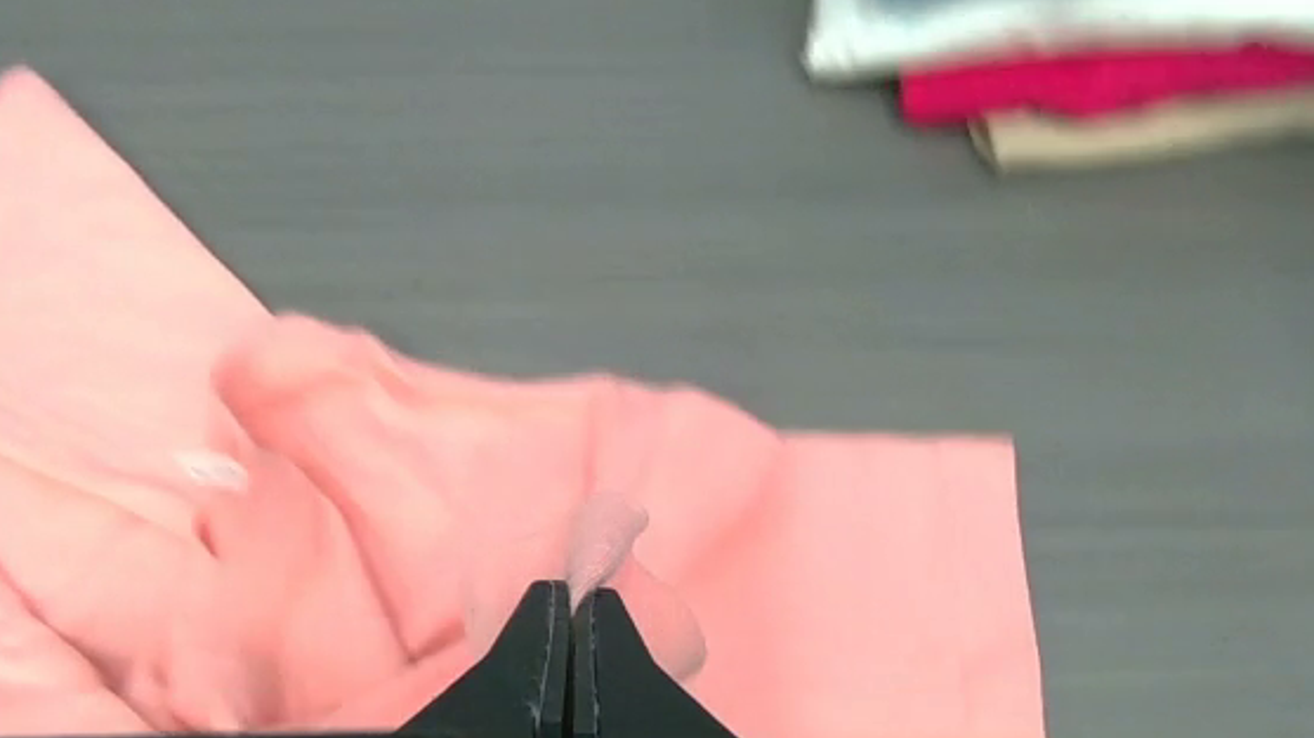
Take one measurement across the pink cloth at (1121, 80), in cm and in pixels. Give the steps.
Physical span ≈ 2.1 cm
Edge pixels: (1119, 49), (1123, 106)
Apparent span = √((1123 - 1119)² + (106 - 49)²) = 57 px
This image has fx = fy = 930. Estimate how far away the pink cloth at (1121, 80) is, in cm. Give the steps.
Depth = focal length · physical span / apparent span = 930 · 2.1 / 57 = 34.3 cm
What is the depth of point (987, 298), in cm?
36.1
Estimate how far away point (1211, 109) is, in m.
0.372
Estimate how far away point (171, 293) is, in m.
0.361
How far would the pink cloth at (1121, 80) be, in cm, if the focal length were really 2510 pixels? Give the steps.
Depth = focal length · physical span / apparent span = 2510 · 2.1 / 57 = 92.5 cm
